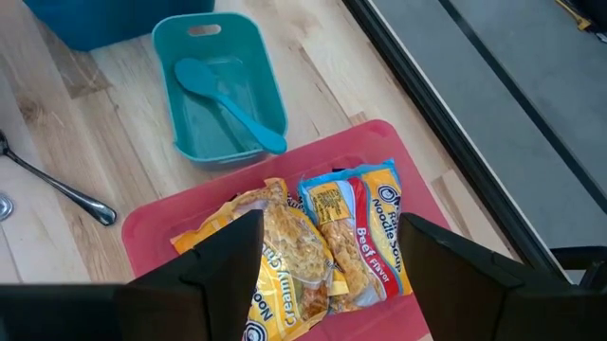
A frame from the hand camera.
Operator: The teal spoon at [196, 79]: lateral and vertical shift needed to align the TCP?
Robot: Needs 12.9 centimetres to the left and 3.3 centimetres up to point at the teal spoon at [196, 79].
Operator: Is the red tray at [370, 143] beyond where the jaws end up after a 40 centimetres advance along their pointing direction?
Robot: no
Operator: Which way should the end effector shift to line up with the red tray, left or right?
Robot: Pretty sure it's right.
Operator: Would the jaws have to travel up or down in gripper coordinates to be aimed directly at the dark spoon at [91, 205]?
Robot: To aim directly at the dark spoon at [91, 205], the end effector must shift, in its own frame, down.
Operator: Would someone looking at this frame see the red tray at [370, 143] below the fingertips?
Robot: No.
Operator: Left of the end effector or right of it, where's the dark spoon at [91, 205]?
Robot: It's left for the dark spoon at [91, 205].
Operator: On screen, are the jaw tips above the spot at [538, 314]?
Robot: Yes.
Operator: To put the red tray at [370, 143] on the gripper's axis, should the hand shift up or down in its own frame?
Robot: For pointing at the red tray at [370, 143], the required vertical shift in the end effector's frame is down.
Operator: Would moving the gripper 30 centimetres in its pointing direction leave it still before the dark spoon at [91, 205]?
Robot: no
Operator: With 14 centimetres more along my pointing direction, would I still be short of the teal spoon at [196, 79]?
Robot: yes
